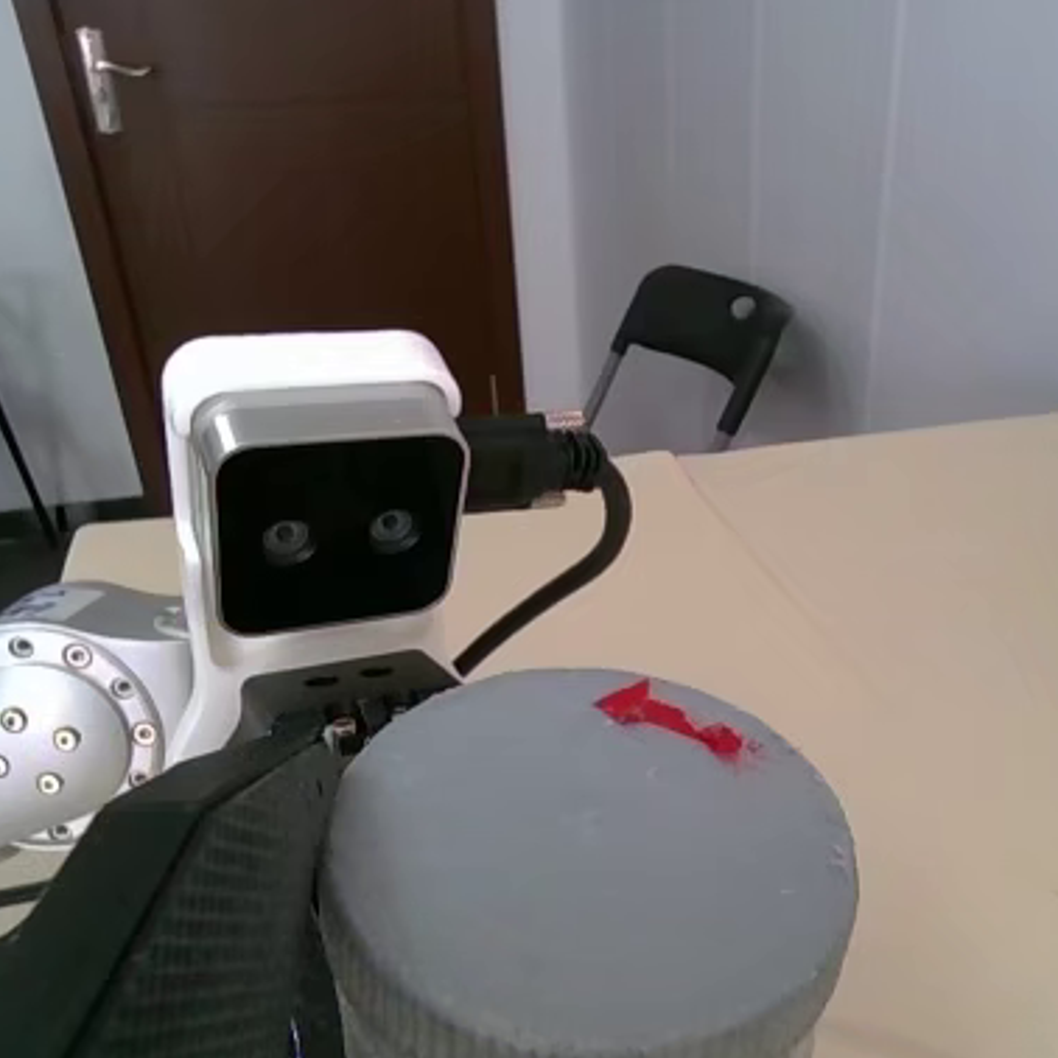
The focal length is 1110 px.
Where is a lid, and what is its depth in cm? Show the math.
Pixel: (583, 849)
Endpoints: (331, 845), (845, 948)
Apparent size = sqrt((845 - 331)**2 + (948 - 845)**2) = 524 px
Real size ~ 4.5 cm
Distance from the camera = focal length * real size / apparent size = 1110 * 4.5 / 524 = 9.5 cm
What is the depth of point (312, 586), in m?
0.193
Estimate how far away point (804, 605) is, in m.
0.614
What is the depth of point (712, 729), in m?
0.110
